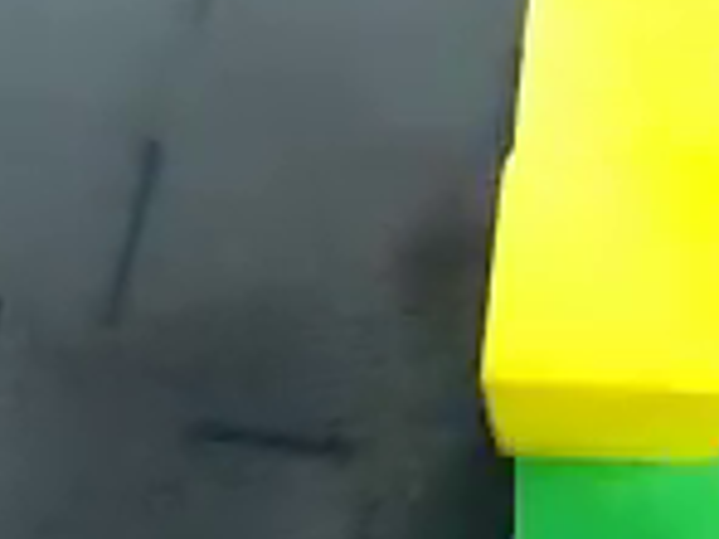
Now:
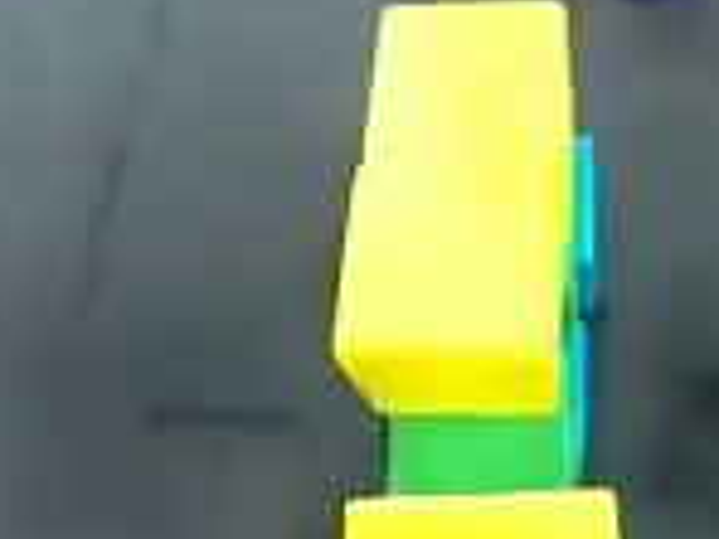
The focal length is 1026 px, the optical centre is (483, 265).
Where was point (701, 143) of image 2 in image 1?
out of view
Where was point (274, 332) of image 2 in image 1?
[331, 350]
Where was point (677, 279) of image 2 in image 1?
out of view
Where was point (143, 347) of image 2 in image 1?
[182, 359]
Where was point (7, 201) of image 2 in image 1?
[29, 185]
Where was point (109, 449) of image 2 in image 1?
[138, 474]
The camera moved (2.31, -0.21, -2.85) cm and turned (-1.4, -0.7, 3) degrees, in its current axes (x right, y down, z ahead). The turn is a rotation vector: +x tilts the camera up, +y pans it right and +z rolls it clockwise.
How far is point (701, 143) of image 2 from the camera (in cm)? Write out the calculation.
In image 1: out of view, so can't triangulate
Estimated depth ≈ 25.3 cm
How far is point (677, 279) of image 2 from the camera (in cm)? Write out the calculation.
In image 1: out of view, so can't triangulate
Estimated depth ≈ 23.9 cm
